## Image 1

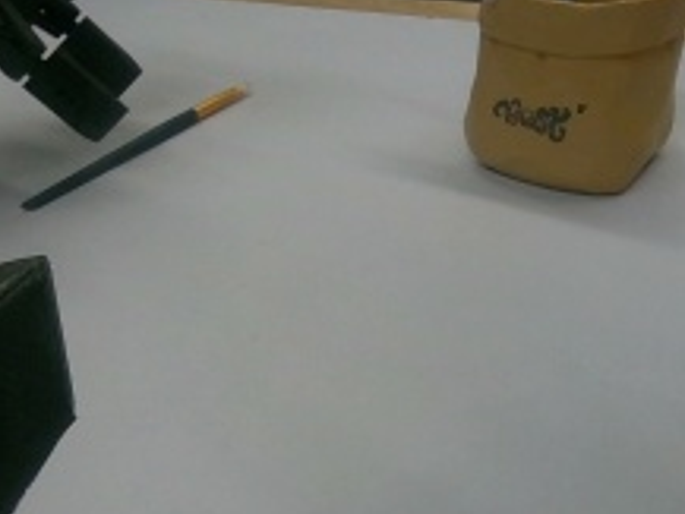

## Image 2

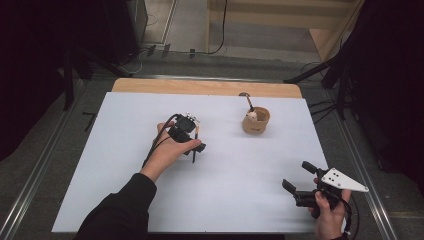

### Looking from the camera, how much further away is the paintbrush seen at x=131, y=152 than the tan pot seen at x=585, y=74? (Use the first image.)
Close to 4.9 inches.

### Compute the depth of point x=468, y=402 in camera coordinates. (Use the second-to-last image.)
Its depth is about 7.7 inches.

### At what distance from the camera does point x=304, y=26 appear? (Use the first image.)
Close to 20.6 inches.

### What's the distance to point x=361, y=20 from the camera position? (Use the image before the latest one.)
Approximately 20.2 inches.

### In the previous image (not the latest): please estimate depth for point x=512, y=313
8.9 inches or so.

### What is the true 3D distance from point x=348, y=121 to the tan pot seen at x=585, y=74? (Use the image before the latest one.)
It's about 5.8 inches.

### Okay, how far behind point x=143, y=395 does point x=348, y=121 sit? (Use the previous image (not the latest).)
It's 5.8 inches deeper.

